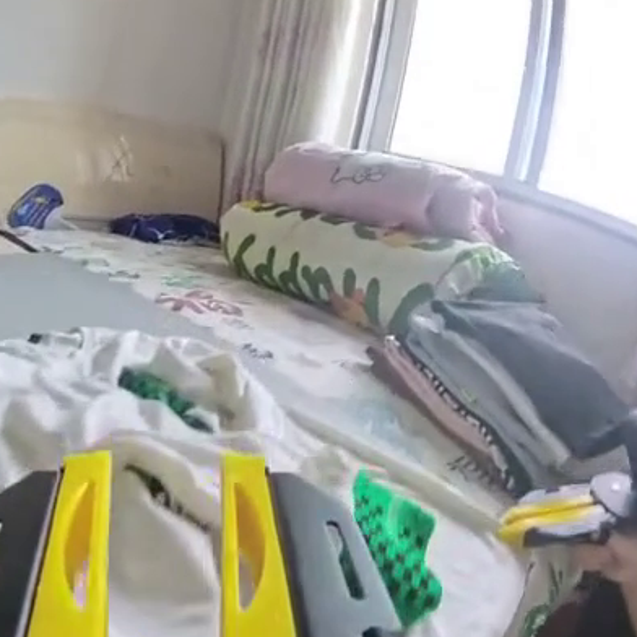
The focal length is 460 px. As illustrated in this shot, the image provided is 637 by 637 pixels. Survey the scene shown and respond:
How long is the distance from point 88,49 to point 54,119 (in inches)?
26.40

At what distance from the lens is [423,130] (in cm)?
344.4

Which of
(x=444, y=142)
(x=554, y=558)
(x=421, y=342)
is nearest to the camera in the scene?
(x=554, y=558)

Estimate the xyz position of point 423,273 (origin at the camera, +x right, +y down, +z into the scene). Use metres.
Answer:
(0.425, -0.188, 1.908)

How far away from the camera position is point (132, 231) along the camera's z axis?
128.82 inches

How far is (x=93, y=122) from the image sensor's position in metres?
3.36

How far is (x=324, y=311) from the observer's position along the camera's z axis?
225.8cm

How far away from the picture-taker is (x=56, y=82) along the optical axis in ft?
10.06

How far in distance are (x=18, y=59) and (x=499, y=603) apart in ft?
13.48

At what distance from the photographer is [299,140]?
3.51m

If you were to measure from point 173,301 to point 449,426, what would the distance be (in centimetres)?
106.4

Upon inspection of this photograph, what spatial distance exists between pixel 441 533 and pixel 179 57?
424.9cm

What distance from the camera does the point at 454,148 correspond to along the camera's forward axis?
10.801 feet

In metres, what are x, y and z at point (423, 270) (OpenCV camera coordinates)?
(0.427, -0.202, 1.916)

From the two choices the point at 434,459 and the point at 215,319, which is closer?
the point at 434,459

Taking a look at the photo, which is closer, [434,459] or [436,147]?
[434,459]

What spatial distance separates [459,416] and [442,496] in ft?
1.31

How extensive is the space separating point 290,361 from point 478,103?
2.78 meters

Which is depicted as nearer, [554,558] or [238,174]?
[554,558]

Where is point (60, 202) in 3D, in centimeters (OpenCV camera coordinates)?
(-190.1, -101.1, 319.8)

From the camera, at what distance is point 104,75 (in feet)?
10.93

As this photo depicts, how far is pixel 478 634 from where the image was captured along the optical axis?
50.5 centimetres

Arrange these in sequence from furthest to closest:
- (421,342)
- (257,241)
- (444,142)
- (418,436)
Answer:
(444,142), (257,241), (421,342), (418,436)
